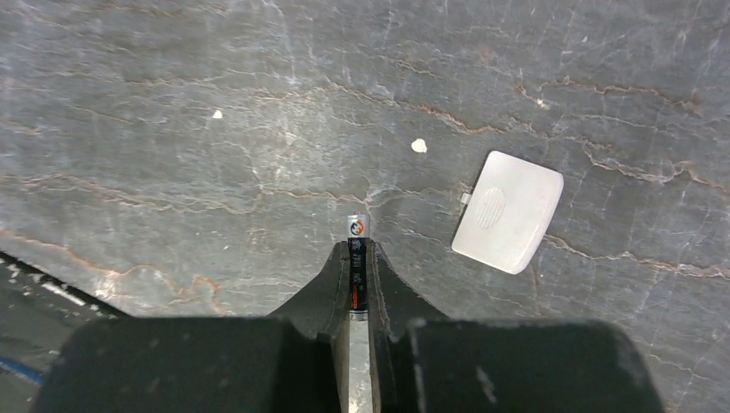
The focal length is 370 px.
**Camera distance of the surface at (455, 133)?**
0.167 meters.

**closest to cam between the surface at (319, 40) and the surface at (24, 210)?**
The surface at (319, 40).

**For this image, determine the depth of the surface at (358, 49).**
0.166 meters.

**How far do you reckon the surface at (24, 210) is from the surface at (479, 300)?**
0.250 meters.

**Depth estimate for the surface at (479, 300), please.**
0.178 meters.

**Say the depth of the surface at (342, 189).**
0.178 meters.

**What depth would a depth sensor at the camera report for the surface at (284, 90)?**
0.174 meters.

